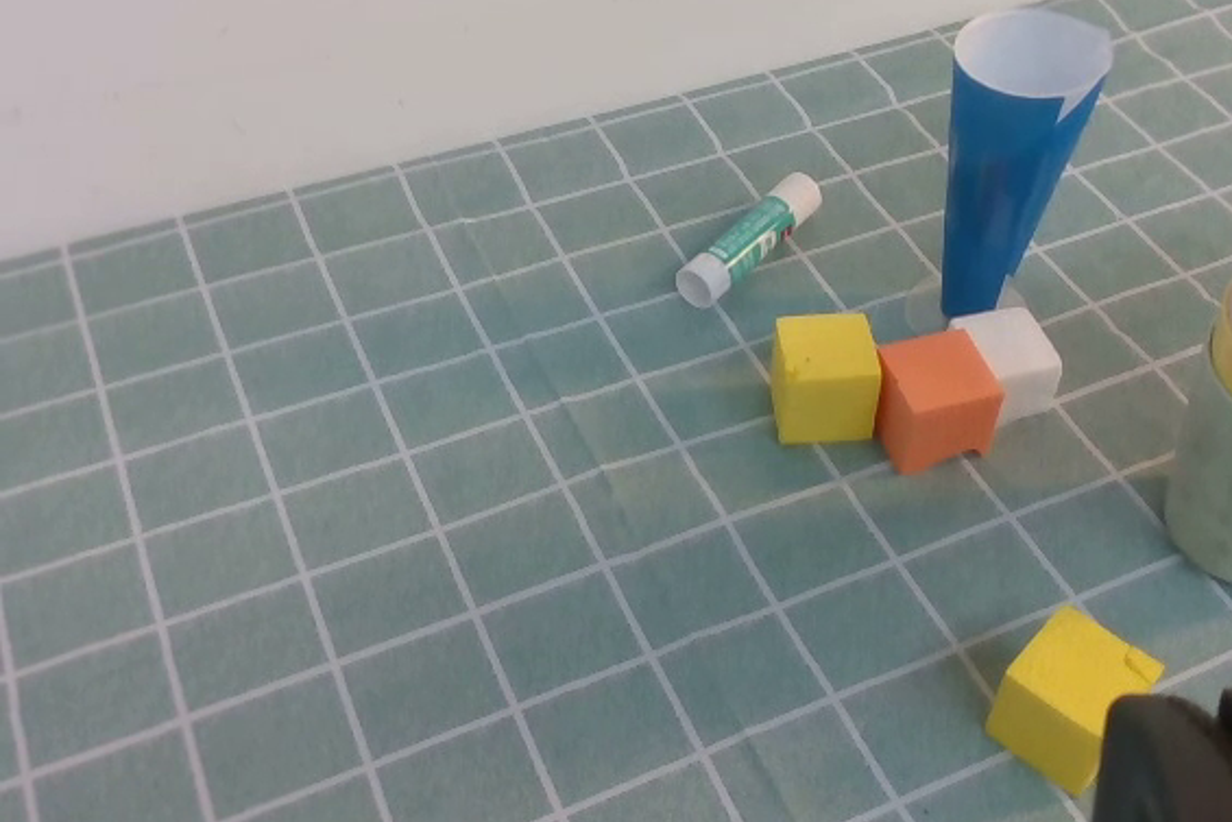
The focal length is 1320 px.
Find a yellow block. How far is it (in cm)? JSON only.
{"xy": [1058, 690], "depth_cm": 40.6}
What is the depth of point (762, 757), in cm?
43.1
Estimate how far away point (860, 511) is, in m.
0.50
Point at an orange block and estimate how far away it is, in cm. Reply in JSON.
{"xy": [943, 397], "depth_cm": 48.1}
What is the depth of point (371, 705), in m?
0.44
